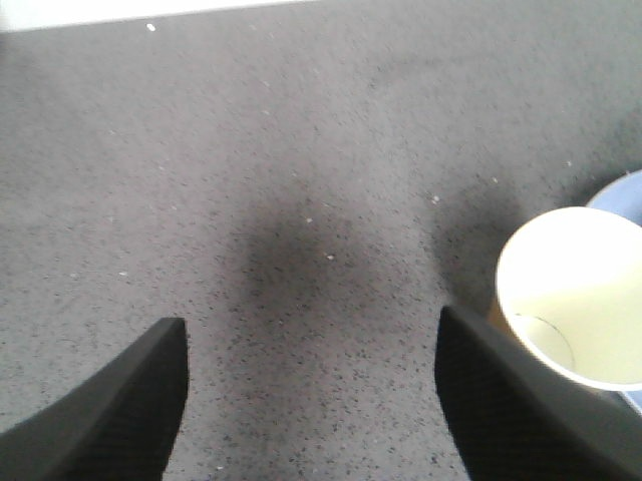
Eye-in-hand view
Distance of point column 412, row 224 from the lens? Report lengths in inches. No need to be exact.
16 inches
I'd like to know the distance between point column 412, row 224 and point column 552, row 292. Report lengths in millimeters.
121 millimeters
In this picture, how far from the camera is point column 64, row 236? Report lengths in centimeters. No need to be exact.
42 centimeters
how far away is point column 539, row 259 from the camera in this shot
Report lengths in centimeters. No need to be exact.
29 centimeters
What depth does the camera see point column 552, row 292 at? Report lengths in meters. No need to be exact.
0.32 meters
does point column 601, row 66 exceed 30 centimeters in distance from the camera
Yes
